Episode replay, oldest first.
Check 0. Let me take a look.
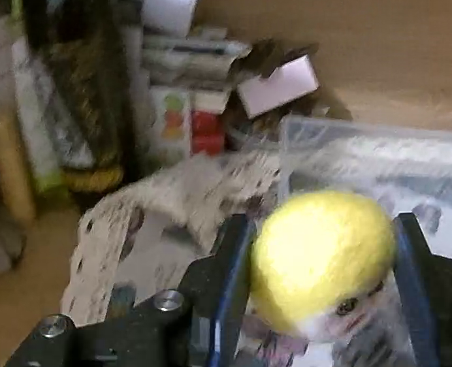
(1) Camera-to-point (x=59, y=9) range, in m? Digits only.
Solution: 0.218
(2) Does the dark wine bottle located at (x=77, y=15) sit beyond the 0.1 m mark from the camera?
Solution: yes
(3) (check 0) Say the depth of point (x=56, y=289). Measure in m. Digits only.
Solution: 0.280
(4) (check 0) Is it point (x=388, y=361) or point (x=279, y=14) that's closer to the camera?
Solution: point (x=388, y=361)
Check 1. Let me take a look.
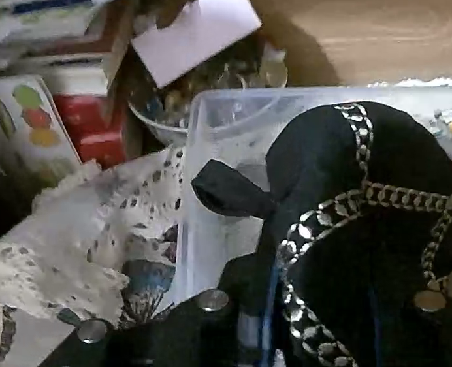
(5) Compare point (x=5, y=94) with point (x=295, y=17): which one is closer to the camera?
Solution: point (x=5, y=94)
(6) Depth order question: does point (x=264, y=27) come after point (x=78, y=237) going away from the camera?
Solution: yes
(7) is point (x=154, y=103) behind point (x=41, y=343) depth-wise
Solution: yes
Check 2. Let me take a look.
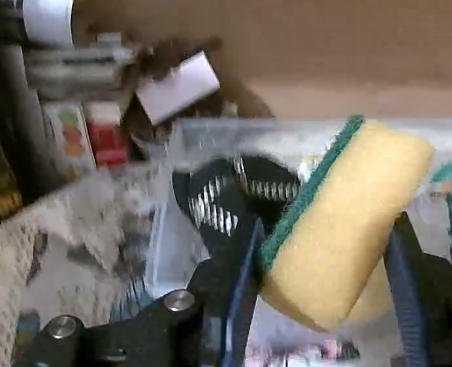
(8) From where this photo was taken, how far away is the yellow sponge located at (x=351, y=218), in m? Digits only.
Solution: 0.109
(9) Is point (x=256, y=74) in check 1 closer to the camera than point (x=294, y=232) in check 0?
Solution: no
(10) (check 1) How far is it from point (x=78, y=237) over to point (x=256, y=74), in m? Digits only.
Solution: 0.144
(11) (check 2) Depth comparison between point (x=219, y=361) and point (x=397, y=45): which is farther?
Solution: point (x=397, y=45)
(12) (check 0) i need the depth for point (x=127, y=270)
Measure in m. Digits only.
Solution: 0.276
